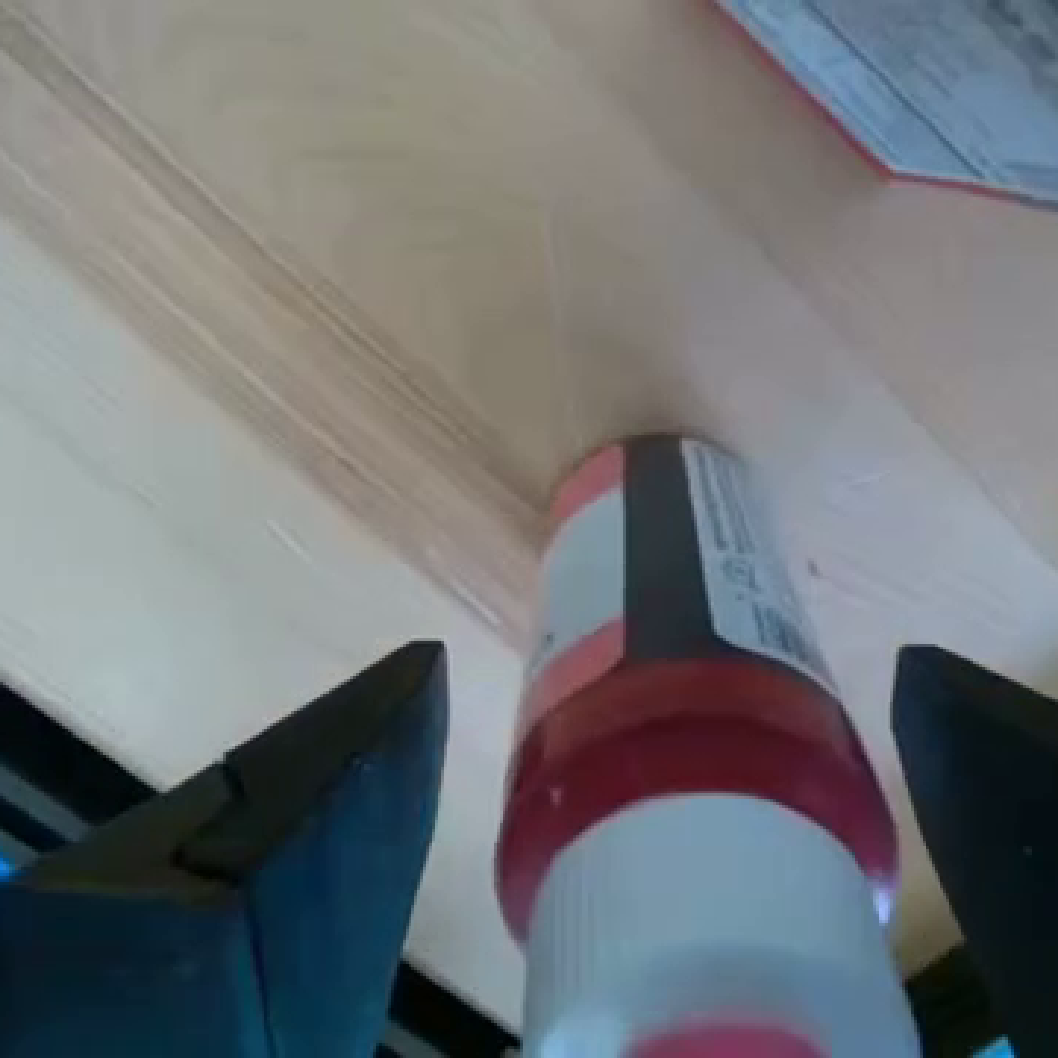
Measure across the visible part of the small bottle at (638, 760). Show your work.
Real size ≈ 3.0 cm
Opposite edges: (510, 773), (860, 738)
Size in the image = √((860 − 510)² + (773 − 738)²) = 352 px
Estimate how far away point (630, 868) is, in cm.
6.5
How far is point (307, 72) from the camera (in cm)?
12.5
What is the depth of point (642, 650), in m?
0.084
